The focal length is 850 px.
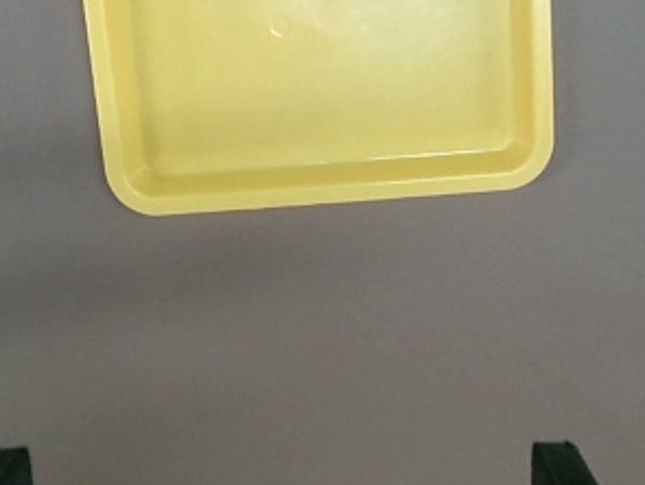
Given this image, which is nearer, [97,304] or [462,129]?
[462,129]

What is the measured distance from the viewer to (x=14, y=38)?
626 millimetres

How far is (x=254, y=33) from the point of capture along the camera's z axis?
62.2 centimetres

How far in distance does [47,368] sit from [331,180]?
28.3cm

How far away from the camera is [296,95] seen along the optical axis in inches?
24.99

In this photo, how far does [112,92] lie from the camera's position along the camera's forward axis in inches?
24.19

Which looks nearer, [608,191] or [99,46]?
[99,46]

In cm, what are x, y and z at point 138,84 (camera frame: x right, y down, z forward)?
(-13.9, -12.0, 63.5)

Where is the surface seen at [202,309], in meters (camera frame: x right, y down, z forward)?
(-0.095, 0.052, 0.687)

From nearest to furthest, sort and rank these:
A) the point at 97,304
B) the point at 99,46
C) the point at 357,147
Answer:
the point at 99,46 → the point at 357,147 → the point at 97,304

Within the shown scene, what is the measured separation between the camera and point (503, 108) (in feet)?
2.079

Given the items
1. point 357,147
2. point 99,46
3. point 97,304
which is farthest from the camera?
point 97,304

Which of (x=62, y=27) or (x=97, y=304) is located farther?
(x=97, y=304)

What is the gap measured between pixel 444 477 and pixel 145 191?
343mm

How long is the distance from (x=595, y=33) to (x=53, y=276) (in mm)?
460

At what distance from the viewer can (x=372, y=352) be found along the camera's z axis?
69.5 cm

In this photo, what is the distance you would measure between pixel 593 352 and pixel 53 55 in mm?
483

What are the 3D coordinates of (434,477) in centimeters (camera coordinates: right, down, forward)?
(9.3, 19.4, 72.7)

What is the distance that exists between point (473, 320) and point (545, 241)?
0.085 meters

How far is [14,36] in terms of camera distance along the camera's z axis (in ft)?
2.052

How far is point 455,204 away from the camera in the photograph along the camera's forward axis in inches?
25.82

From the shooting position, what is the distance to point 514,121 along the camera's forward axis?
2.082 feet

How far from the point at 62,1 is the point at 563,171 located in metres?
0.400
